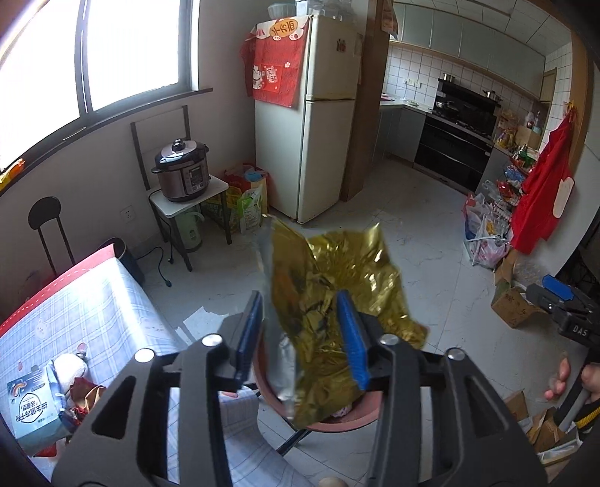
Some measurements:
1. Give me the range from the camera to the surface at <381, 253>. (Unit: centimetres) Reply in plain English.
From the viewpoint of this photo, the surface at <381, 253> is 16.6 centimetres away.
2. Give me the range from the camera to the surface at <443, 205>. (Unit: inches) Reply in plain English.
Measured from the camera, the surface at <443, 205> is 81.4 inches away.
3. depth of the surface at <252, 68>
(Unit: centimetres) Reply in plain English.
From the lens, the surface at <252, 68> is about 113.7 centimetres away.
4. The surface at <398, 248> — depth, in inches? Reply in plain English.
From the lens, the surface at <398, 248> is about 60.9 inches away.
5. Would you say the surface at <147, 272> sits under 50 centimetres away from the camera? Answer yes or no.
No
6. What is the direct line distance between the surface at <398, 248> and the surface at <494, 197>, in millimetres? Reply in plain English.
Going straight from the surface at <398, 248> to the surface at <494, 197> covers 1430 millimetres.
